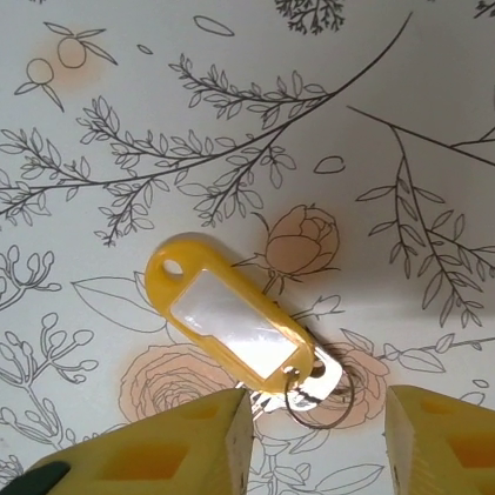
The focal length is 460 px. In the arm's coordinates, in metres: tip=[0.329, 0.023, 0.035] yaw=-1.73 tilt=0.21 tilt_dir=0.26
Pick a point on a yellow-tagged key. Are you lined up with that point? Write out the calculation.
Yellow-tagged key: at (234, 327)
Where the gripper would land: (326, 351)
Offset right in the picture ≈ -0.022 m
Offset up in the picture ≈ 0.008 m
Picture right, in the arm's axes = (cos(yaw), sin(yaw)) = (cos(-1.73), sin(-1.73)) = (-0.159, -0.987)
Picture up, in the arm's axes = (-sin(yaw), cos(yaw)) = (0.987, -0.159)
Move = offset right × picture right + offset up × picture up = -0.022 × (-0.159, -0.987) + 0.008 × (0.987, -0.159) = (0.011, 0.020) m
Target = tip + move = (0.329, 0.023) + (0.011, 0.020) = (0.340, 0.043) m
Length of the move = √(0.011² + 0.020²) = 0.023 m
Lined up (within 0.02 m)? 0.023 ≥ 0.02, so no
